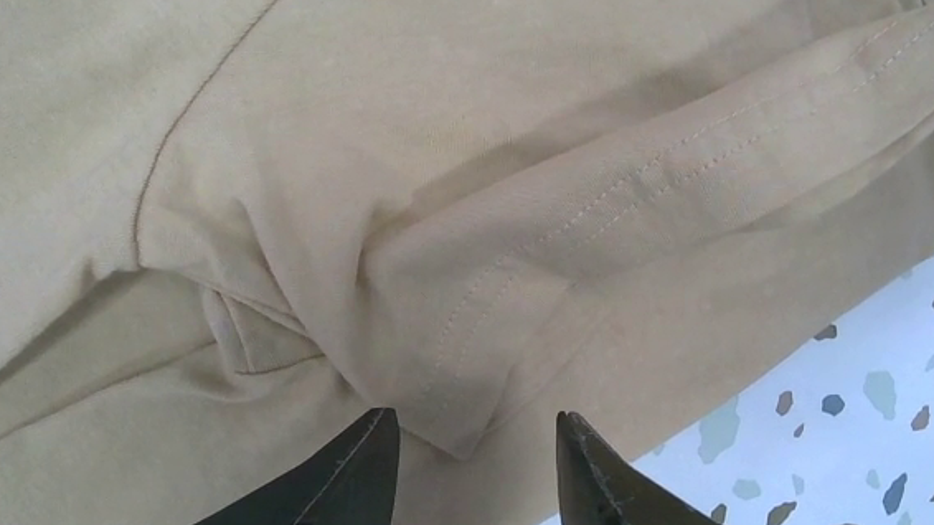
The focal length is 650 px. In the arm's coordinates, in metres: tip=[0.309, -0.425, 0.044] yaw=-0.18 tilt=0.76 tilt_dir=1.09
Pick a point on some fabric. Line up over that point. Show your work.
Fabric: pixel (479, 175)
Where the gripper would land: (454, 399)
Error right in the image ≈ 0.008 m
Error up in the image ≈ 0.058 m
Image right, in the arm's axes = (cos(yaw), sin(yaw)) = (cos(-0.18), sin(-0.18)) = (0.984, -0.179)
Image up, in the arm's axes = (-sin(yaw), cos(yaw)) = (0.179, 0.984)
Move = error right * image right + error up * image up = 0.008 * (0.984, -0.179) + 0.058 * (0.179, 0.984) = (0.018, 0.056) m
New position = tip + move = (0.309, -0.425) + (0.018, 0.056) = (0.327, -0.369) m
Distance to move = sqrt(0.018^2 + 0.056^2) = 0.059 m
Already lined up (within 0.02 m)? 0.059 >= 0.02, so no
